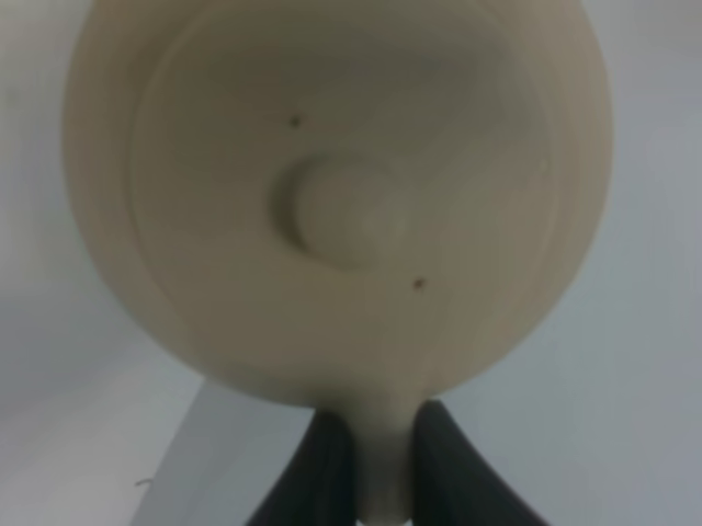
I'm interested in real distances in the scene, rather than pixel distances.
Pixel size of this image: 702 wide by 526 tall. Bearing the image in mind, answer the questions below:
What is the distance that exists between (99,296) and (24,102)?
0.249 feet

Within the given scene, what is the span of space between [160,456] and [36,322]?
104 mm

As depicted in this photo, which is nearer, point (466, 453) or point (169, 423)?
point (466, 453)

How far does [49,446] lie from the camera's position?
0.819 feet

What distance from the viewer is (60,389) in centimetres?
24.1

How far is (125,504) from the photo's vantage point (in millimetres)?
299

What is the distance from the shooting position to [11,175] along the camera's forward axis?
0.19 m

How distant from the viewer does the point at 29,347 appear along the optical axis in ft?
0.74

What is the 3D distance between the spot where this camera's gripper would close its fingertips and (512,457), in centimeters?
21.8

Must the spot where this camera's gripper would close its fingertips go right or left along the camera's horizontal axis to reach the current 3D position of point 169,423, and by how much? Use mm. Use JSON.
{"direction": "left", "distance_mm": 84}

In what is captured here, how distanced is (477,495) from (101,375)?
201 mm

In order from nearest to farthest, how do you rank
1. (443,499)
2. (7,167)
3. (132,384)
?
(443,499)
(7,167)
(132,384)

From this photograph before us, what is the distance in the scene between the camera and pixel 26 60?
0.594ft

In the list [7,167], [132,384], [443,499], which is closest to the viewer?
[443,499]

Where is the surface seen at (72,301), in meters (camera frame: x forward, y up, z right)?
(0.231, -0.013, -0.096)

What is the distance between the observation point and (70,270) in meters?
0.23

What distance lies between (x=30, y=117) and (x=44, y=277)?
5.5 cm

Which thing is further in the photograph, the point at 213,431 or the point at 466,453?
the point at 213,431

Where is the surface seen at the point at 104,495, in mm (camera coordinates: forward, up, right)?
(285, -98, -105)

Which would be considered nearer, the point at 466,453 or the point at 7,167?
the point at 466,453

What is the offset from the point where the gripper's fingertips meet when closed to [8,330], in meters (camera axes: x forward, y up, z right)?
(0.095, 0.009, -0.112)

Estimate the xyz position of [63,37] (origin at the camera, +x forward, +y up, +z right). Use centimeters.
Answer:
(18.7, 6.3, -8.0)

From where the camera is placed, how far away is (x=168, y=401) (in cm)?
28.9

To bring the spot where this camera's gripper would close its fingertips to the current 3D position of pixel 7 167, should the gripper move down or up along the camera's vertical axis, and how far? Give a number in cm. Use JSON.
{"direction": "up", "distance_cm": 5.7}

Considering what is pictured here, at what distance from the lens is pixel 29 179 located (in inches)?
7.83

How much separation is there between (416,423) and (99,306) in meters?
0.17

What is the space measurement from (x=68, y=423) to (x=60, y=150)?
108 millimetres
